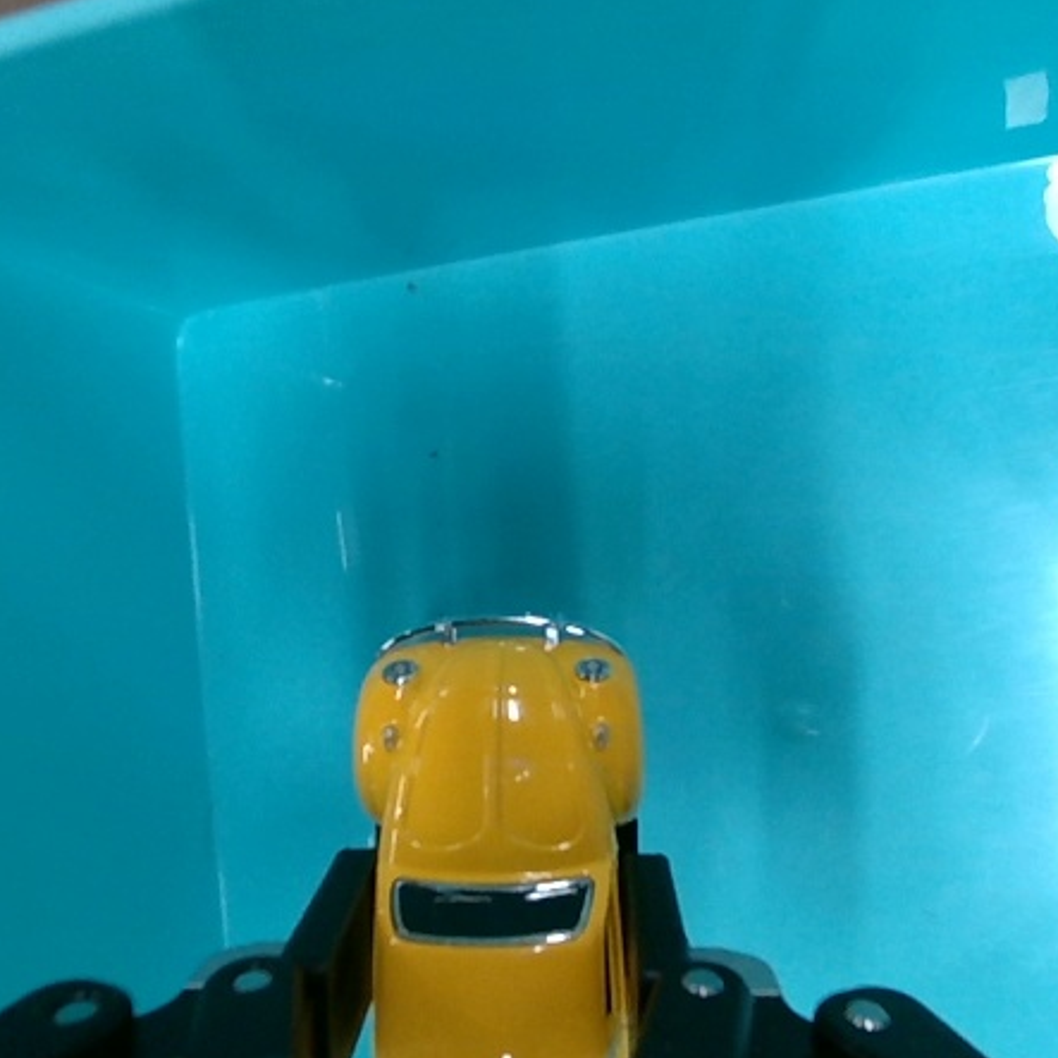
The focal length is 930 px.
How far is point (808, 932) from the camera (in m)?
0.196
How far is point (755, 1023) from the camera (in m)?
0.116
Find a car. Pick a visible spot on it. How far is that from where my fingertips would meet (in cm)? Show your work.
Where the fingertips would meet: pixel (500, 904), depth ≈ 16.4 cm
Car: pixel (500, 722), depth ≈ 14.5 cm
Ahead = object depth − fingertip depth = 14.5 − 16.4 = -1.9 cm
Right of the fingertips ≈ 0.1 cm
Down from the fingertips ≈ -3.6 cm
Total distance = √(ahead² + right² + down²) = √((-1.9)² + 0.1² + (-3.6)²) = 4.1 cm
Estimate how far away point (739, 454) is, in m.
0.196
